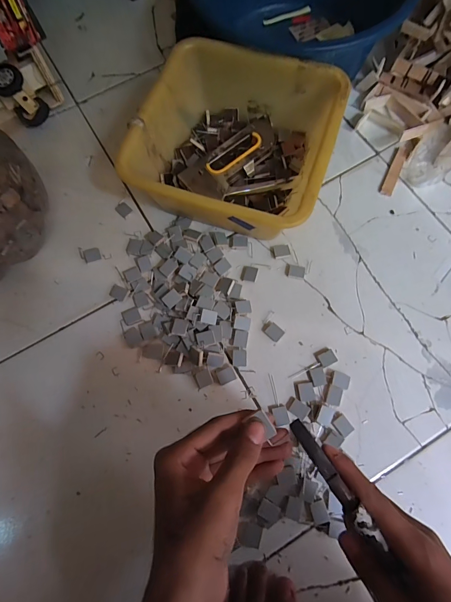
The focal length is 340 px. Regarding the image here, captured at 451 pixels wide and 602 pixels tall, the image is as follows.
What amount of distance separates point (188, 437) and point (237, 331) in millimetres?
236

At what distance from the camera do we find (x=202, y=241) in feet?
1.75

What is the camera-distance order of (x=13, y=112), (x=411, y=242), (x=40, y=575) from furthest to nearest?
(x=13, y=112), (x=411, y=242), (x=40, y=575)

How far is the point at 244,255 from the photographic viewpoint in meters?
0.53

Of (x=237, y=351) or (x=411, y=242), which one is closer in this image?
(x=237, y=351)

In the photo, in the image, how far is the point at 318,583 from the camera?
0.40 metres

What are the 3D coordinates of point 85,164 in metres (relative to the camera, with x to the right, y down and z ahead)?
(-0.246, -0.241, 0.591)

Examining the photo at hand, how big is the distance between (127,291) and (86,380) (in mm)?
141

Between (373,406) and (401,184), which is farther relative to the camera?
(401,184)

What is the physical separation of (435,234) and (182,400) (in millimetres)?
464

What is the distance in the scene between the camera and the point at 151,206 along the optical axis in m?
0.56

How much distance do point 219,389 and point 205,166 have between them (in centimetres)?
32.9

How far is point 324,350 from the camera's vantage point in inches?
18.88

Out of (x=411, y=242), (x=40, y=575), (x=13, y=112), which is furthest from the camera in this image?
(x=13, y=112)

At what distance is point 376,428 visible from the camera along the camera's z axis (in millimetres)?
449

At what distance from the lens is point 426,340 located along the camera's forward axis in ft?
1.58

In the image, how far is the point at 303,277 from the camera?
1.684 feet

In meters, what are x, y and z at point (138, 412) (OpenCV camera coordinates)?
(-0.121, 0.154, 0.465)

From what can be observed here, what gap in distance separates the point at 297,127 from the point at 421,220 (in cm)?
25.2

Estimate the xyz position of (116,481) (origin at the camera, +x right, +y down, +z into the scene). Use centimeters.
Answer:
(-14.1, 23.5, 43.8)

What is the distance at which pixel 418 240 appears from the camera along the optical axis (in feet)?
1.73

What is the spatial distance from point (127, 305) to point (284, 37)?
2.067 feet
